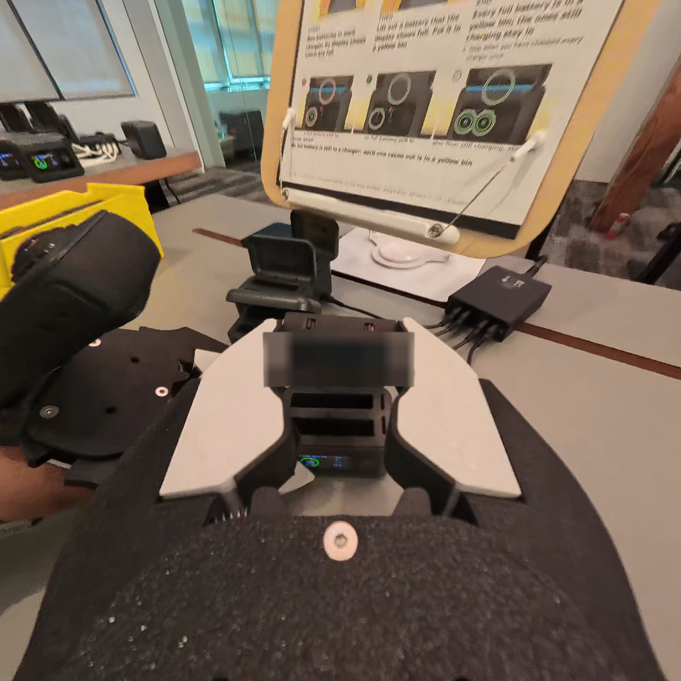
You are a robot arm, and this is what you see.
The straight-line distance between the black power hub located at (497, 294) and the instruction board located at (424, 110) is 19.3 cm.
Along the camera's viewing axis, pixel (207, 147) is 367.0 cm out.
The depth of the black power hub located at (497, 294) is 31.4 cm.
The front-to-back separation from pixel (148, 215) back to pixel (663, 214) is 179.0 cm.
As the crow flies, pixel (516, 399) to pixel (207, 147) is 464.2 cm.
With the instruction board located at (424, 110) set to zero depth, pixel (612, 282) sits at 11.6 cm.
The vector from pixel (663, 214) to pixel (148, 215) has a length of 339.9 cm.
The Euclidean distance from pixel (90, 262) to pixel (612, 282) measures 51.6 cm.
